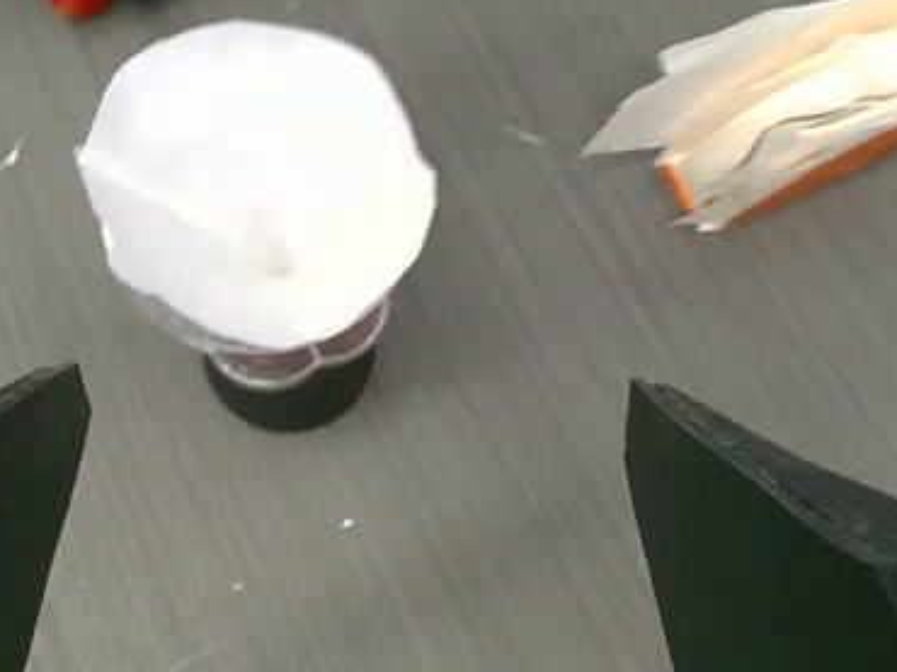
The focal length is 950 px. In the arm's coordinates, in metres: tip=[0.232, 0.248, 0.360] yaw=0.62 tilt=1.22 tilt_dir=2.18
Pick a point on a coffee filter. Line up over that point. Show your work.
Coffee filter: at (258, 178)
Going straight down, the gripper lands at: (342, 558)
Offset right in the picture ≈ -0.028 m
Offset up in the picture ≈ 0.100 m
Picture right, in the arm's axes = (cos(yaw), sin(yaw)) = (cos(0.62), sin(0.62)) = (0.814, 0.581)
Picture up, in the arm's axes = (-sin(yaw), cos(yaw)) = (-0.581, 0.814)
Move = offset right × picture right + offset up × picture up = -0.028 × (0.814, 0.581) + 0.100 × (-0.581, 0.814) = (-0.081, 0.065) m
New position = tip + move = (0.232, 0.248) + (-0.081, 0.065) = (0.151, 0.313) m
Distance to move = √((-0.081)² + 0.065²) = 0.104 m
Already lined up (within 0.02 m)? 0.104 ≥ 0.02, so no
